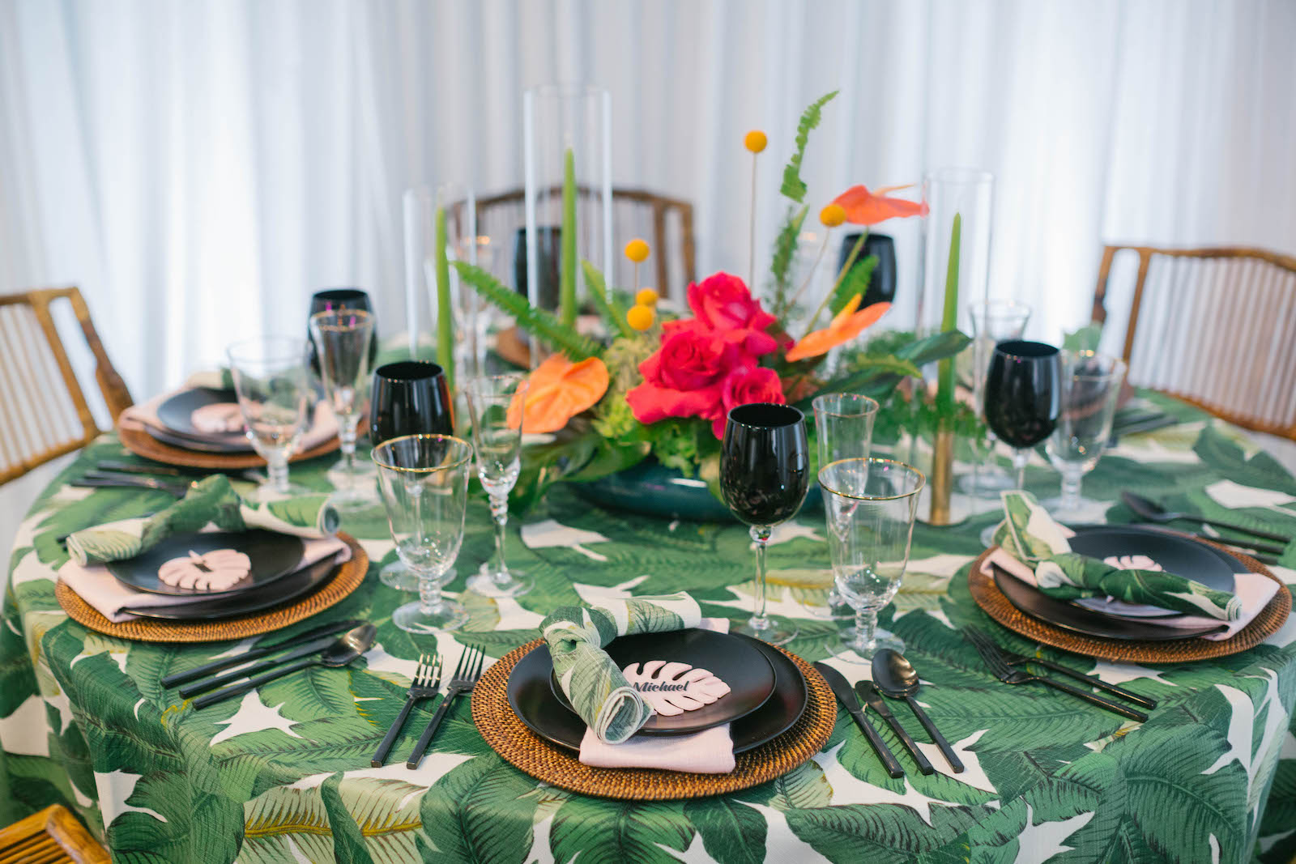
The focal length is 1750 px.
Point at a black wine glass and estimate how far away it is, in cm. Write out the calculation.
Location: (765, 486)
Edge pixels: (765, 403), (768, 641)
Size in the image = sqrt((768 - 765)**2 + (641 - 403)**2) = 238 px
Real size ~ 23.2 cm
Distance from the camera = focal length * real size / size in the image = 1750 * 23.2 / 238 = 170.6 cm
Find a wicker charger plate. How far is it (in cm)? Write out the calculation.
Location: (645, 779)
Edge pixels: (483, 738), (818, 751)
Size in the image = sqrt((818 - 483)**2 + (751 - 738)**2) = 335 px
Real size ~ 29.4 cm
Distance from the camera = focal length * real size / size in the image = 1750 * 29.4 / 335 = 153.6 cm
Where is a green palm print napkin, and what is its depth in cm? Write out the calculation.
Location: (202, 516)
Edge pixels: (68, 542), (332, 505)
Size in the image = sqrt((332 - 68)**2 + (542 - 505)**2) = 267 px
Real size ~ 29.0 cm
Distance from the camera = focal length * real size / size in the image = 1750 * 29.0 / 267 = 190.1 cm
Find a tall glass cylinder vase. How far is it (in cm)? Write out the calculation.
Location: (567, 190)
Edge pixels: (535, 364), (572, 84)
Size in the image = sqrt((572 - 535)**2 + (364 - 84)**2) = 282 px
Real size ~ 37.4 cm
Distance from the camera = focal length * real size / size in the image = 1750 * 37.4 / 282 = 232.1 cm
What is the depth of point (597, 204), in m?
2.374
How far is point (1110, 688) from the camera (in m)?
1.663
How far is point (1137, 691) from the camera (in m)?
1.672
